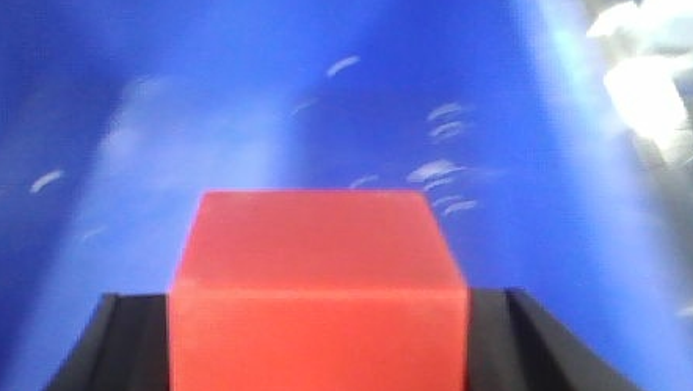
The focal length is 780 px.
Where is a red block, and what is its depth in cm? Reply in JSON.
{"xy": [319, 302], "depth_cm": 8.3}
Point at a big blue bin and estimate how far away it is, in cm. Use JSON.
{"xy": [54, 54], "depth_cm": 57.2}
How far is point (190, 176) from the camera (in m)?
0.506
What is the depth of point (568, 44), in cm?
32.9
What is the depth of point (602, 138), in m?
0.279
